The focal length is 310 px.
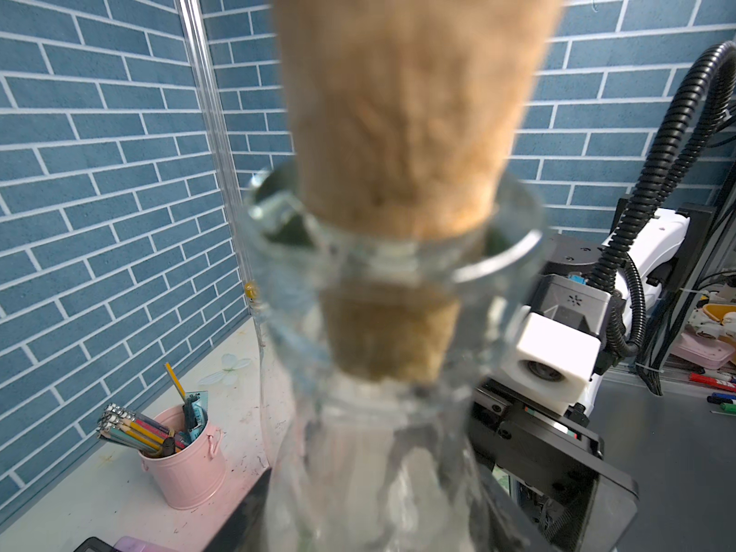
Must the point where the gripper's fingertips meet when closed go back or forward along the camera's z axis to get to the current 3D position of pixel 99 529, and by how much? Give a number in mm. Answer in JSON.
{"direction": "forward", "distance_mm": 349}

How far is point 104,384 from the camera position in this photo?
0.596 m

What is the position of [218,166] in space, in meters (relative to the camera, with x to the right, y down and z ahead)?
(-0.370, -0.250, 0.792)

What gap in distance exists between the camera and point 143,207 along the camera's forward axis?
641 mm

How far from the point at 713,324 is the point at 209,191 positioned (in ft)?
3.926

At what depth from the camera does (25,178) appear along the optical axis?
477mm

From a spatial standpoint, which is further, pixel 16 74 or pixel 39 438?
pixel 39 438

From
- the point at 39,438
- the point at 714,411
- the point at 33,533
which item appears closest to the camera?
the point at 33,533

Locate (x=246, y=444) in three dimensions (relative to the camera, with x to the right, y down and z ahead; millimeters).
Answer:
(-220, 287, 551)

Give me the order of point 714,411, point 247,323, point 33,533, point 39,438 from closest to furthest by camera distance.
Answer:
point 33,533, point 39,438, point 714,411, point 247,323

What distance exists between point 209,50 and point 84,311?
1.830 feet

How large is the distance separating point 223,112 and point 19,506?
0.778m

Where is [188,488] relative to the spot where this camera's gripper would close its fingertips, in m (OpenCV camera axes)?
(-0.268, 0.238, 0.354)

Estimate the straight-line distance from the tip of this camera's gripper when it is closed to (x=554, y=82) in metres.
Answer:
0.655

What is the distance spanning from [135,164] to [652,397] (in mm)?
1122

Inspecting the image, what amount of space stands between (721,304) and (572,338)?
1.110m

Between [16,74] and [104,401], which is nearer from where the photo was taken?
[16,74]

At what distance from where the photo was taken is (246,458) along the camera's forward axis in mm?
526

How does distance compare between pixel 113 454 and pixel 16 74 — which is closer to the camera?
pixel 16 74

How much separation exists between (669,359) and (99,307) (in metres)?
1.204

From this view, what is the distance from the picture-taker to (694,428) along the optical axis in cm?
54.3

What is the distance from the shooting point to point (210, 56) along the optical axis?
711mm

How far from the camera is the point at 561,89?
0.538 meters

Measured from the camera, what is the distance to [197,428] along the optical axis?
1.518 feet

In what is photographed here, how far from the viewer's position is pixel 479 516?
0.072 meters

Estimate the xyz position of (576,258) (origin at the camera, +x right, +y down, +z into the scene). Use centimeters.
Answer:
(14.7, -1.1, 21.5)

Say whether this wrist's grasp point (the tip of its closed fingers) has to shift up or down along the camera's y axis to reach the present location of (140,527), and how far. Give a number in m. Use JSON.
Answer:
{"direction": "down", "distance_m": 0.289}
